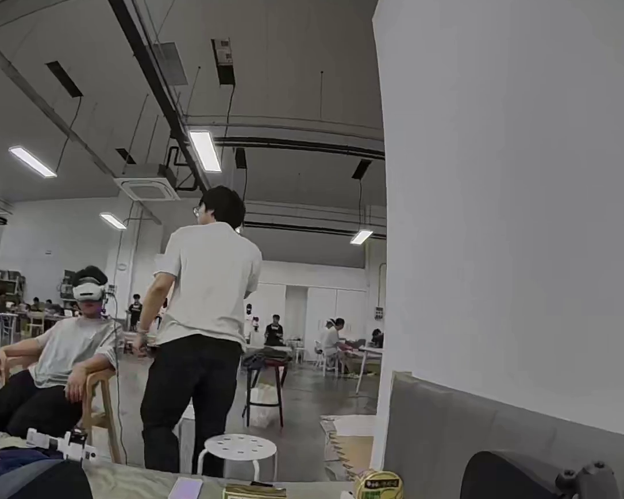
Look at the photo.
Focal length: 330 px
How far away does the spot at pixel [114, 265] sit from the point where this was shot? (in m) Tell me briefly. Around 8.18 metres.
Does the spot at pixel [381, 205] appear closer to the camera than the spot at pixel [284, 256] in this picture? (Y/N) N
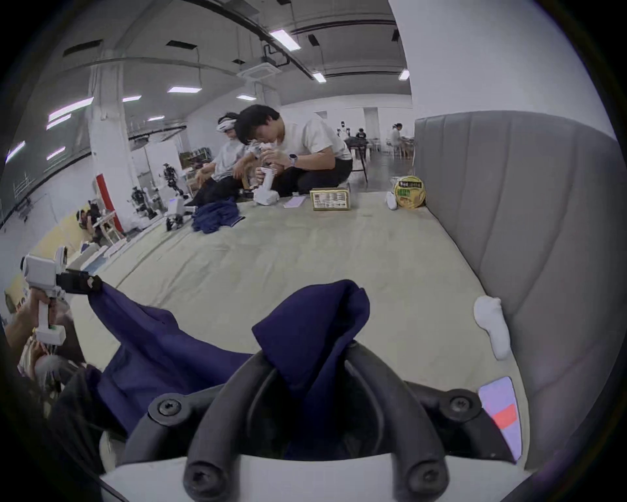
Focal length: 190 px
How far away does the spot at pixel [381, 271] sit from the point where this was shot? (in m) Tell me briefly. Around 0.41 metres.
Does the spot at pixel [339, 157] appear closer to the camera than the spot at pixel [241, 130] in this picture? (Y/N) N
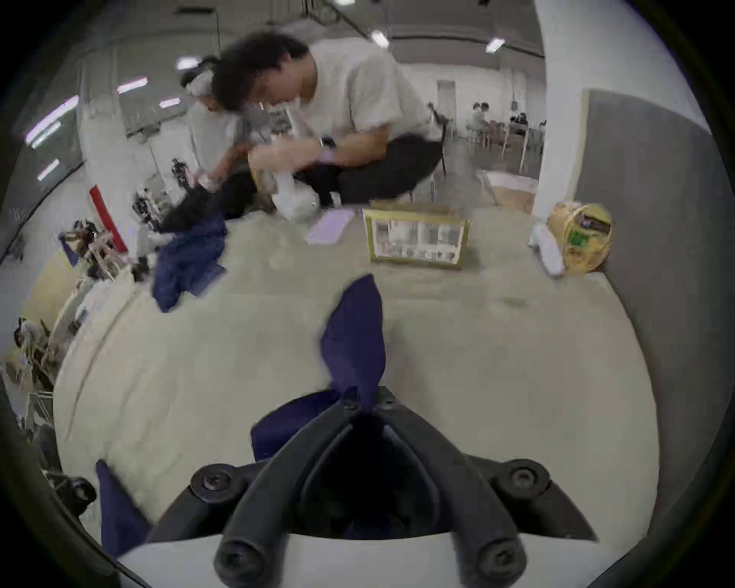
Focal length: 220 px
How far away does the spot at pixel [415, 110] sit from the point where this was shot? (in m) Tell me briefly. Around 0.50 metres.
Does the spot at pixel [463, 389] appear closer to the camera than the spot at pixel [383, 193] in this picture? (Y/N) Y
